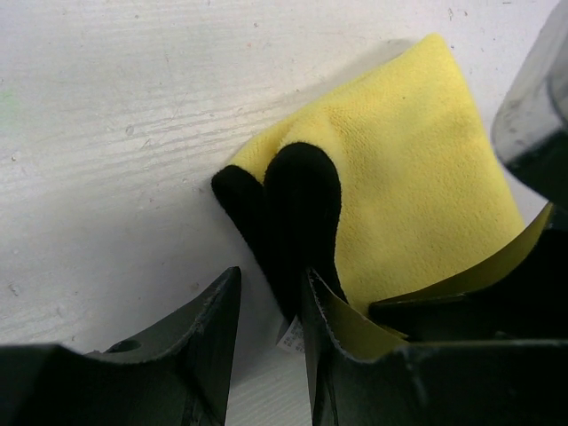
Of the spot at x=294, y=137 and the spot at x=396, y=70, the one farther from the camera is the spot at x=396, y=70.
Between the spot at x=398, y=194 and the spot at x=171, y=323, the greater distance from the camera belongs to the spot at x=398, y=194.
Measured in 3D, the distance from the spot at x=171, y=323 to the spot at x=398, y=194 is 5.1 inches.
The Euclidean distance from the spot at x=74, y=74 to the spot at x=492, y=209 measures 8.3 inches.
